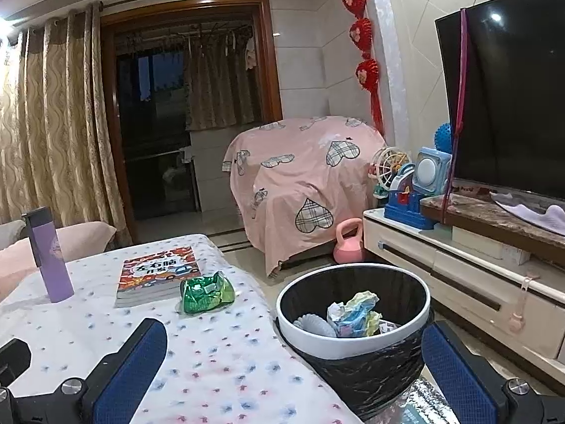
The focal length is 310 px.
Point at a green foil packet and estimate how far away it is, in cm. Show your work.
Position in the image: (201, 294)
Edges: (181, 298), (233, 286)
Apparent span = sqrt((233 - 181)^2 + (298 - 286)^2) = 53 px
True span: about 8.1 cm
Depth = focal length * true span / apparent span = 310 * 8.1 / 53 = 47.4 cm
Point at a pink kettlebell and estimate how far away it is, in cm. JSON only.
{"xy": [348, 251], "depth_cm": 163.9}
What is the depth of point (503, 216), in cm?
80.2
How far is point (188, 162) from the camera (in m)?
3.540
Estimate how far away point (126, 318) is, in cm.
42.8
